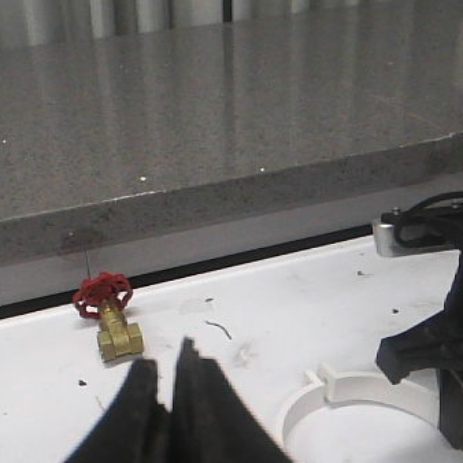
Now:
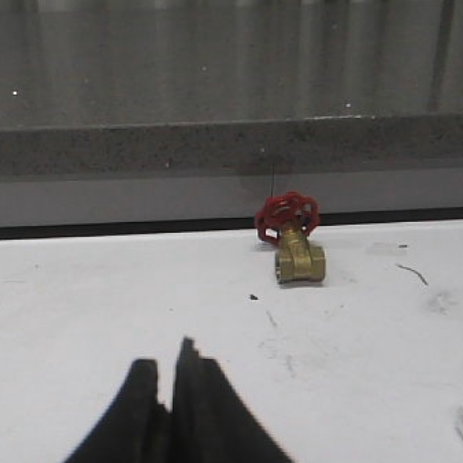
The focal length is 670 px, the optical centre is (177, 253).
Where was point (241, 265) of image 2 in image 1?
[66, 347]
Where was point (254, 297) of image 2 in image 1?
[82, 383]
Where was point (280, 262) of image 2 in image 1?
[101, 344]
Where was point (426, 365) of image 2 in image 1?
hidden
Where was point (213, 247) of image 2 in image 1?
[38, 331]
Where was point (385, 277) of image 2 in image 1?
[196, 337]
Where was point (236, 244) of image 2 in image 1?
[58, 324]
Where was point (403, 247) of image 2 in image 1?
[209, 301]
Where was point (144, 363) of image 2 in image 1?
on the gripper
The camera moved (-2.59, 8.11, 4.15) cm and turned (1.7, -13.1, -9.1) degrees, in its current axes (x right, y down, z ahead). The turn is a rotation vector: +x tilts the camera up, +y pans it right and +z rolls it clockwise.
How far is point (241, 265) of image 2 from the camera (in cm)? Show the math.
Same point in image 1: (66, 347)
Lens distortion: small
Corrected for the turn = (66, 347) rotated by (-1.7, 13.1, 9.1) degrees = (205, 359)
Parallax in y = 359 - 265 = 94 px
Pixels from centre = 359 - 253 = 106 px
Depth = (focal length * move down - pixels from centre * move ahead) / parallax = (670 * 8.11 - 106 * 4.15) / 94 = (5433.7 - 439.9) / 94 = 4993.8 / 94 = 53.1 cm
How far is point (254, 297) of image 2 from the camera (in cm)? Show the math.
Same point in image 1: (82, 383)
Lens distortion: small
Corrected for the turn = (82, 383) rotated by (-1.7, 13.1, 9.1) degrees = (214, 398)
Parallax in y = 398 - 297 = 101 px
Pixels from centre = 398 - 253 = 145 px
Depth = (focal length * move down - pixels from centre * move ahead) / parallax = (670 * 8.11 - 145 * 4.15) / 101 = (5433.7 - 601.75) / 101 = 4831.95 / 101 = 47.8 cm
